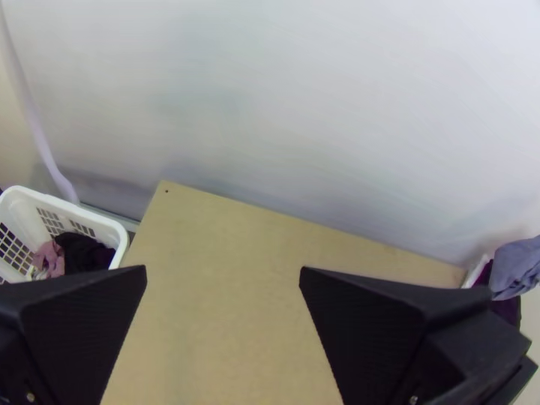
How far from the camera would you say the spot at pixel (25,69) is? A rough figure will do.
326mm
Of the spot at pixel (357,367) and the spot at pixel (193,292), which is a longer way from the camera?
The spot at pixel (193,292)
How far away does the spot at pixel (291,138) sit from the point where this was shot? A rough figure will do.
512mm
